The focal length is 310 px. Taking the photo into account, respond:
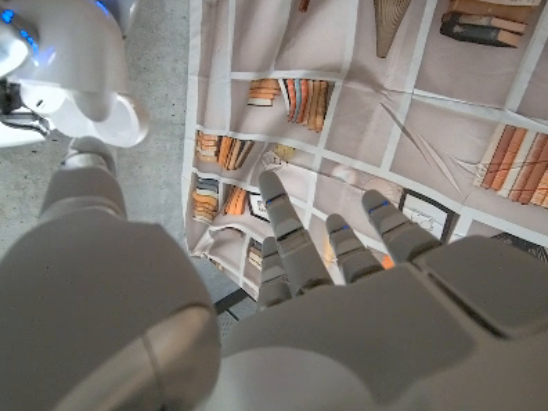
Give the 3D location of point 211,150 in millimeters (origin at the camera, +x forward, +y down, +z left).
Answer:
(1002, -166, 207)

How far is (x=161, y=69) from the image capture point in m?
0.989

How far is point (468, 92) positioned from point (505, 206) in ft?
0.629

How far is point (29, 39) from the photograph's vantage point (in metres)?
0.107

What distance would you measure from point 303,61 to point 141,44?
1.691 feet

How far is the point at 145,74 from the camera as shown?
3.147 ft

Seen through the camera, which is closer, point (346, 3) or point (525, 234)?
point (525, 234)

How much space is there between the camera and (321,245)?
77.7cm

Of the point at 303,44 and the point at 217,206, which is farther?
the point at 217,206

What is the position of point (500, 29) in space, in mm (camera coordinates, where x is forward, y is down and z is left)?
(502, -259, -363)

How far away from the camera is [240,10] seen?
2.703 ft

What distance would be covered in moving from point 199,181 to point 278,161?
38.7cm

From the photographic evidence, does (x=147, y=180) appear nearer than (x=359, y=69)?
No

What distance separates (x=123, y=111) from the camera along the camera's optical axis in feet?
0.425

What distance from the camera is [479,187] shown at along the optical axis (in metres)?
0.548

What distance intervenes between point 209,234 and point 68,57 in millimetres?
967

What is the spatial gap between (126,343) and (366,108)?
2.230ft

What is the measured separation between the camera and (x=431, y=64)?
56.7 cm

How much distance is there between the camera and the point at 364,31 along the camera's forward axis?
635mm

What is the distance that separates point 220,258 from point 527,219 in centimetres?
82.7

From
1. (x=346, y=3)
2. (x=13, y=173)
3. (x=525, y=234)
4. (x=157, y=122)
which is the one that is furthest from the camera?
(x=157, y=122)

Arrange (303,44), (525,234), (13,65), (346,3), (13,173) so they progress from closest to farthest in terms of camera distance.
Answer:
(13,65) < (525,234) < (346,3) < (303,44) < (13,173)

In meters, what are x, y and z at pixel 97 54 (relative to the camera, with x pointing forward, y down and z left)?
(0.113, -0.051, 0.065)
